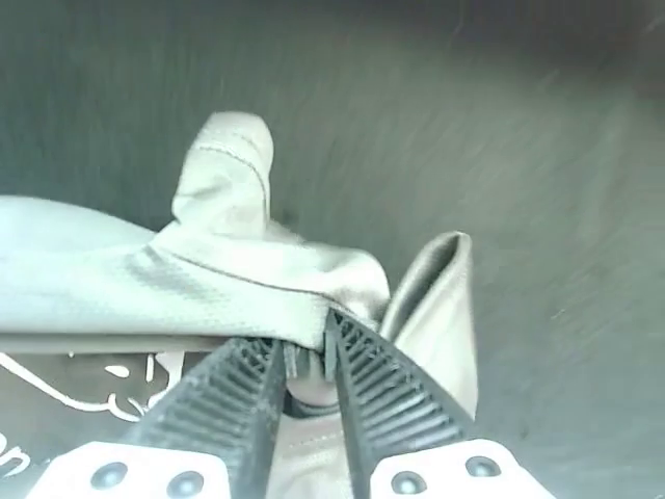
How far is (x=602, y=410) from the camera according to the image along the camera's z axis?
250mm

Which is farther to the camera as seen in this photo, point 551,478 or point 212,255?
point 551,478

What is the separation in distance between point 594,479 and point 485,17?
0.249 m

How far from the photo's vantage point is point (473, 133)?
0.245 m

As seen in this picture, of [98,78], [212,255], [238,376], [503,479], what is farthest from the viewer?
[98,78]

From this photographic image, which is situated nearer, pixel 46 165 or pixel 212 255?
pixel 212 255

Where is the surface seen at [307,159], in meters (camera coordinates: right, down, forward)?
(-0.010, -0.043, 0.243)

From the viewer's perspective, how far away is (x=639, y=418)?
250 millimetres

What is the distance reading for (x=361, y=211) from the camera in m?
0.244

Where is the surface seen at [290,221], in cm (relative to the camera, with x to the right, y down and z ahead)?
(-1.9, -1.1, 24.3)

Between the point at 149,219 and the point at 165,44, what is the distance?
0.294ft

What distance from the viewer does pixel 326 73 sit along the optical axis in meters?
0.243

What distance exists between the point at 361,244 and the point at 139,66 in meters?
0.145

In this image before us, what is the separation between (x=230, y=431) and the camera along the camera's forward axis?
0.286 feet

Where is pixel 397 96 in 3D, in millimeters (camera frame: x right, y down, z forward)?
(36, -76, 243)

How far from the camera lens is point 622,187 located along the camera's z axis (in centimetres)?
24.7

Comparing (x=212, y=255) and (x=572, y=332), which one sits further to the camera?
(x=572, y=332)

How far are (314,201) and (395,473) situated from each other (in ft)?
0.588

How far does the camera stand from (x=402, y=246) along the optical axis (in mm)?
245

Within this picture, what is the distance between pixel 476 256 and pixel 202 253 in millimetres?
163

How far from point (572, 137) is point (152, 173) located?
0.217 meters

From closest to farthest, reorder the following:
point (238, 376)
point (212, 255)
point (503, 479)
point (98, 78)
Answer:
point (503, 479) < point (238, 376) < point (212, 255) < point (98, 78)

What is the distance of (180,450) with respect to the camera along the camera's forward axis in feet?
0.264
